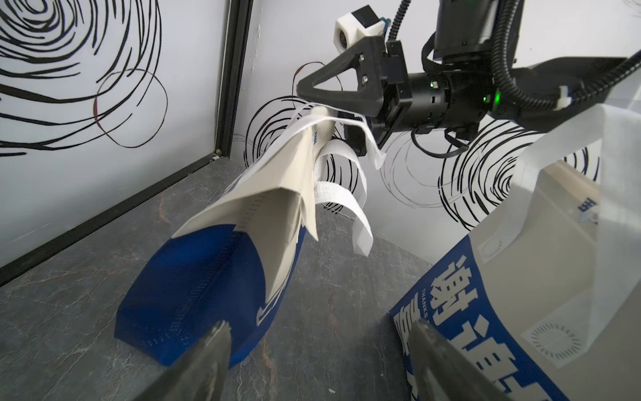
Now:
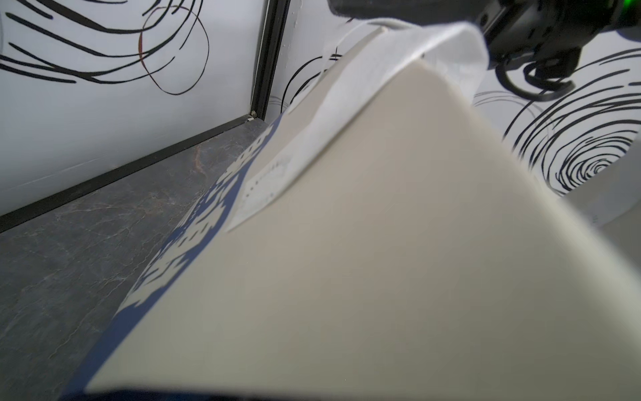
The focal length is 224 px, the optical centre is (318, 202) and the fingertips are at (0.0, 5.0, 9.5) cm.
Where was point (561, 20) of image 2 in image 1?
[450, 108]
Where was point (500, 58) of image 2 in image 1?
[413, 126]
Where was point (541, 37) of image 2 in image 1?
[439, 117]
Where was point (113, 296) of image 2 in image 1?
[74, 370]
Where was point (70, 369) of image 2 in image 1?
out of view
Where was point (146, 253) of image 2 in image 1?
[109, 317]
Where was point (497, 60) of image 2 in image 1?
[412, 127]
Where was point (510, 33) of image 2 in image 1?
[412, 110]
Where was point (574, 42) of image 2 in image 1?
[470, 119]
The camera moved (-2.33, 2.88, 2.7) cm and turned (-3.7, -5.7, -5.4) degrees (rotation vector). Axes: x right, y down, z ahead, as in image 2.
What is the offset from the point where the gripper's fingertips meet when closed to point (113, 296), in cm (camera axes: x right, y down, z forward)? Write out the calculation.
Same point in image 1: (74, 370)
Lens distortion: small, but non-square pixels can throw off triangulation
Estimated depth: about 21.8 cm
Right of the camera: about -20.0 cm
Down from the camera: about 8.5 cm
Offset = (right, down, depth) - fingertips = (-20.0, 8.5, 21.8) - (0.0, 5.0, 9.5) = (-20.0, 3.5, 12.3) cm
If I closed now, would that point be between the fingertips? no
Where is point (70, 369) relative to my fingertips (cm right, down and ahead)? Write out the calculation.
Same point in image 1: out of view, so can't triangulate
Estimated depth: about 17.8 cm
Right of the camera: about -19.9 cm
Down from the camera: about 12.5 cm
Offset = (right, down, depth) - fingertips = (-19.9, 12.5, 17.8) - (0.0, 5.0, 9.5) = (-19.9, 7.5, 8.3) cm
If I closed now, would that point be between the fingertips? no
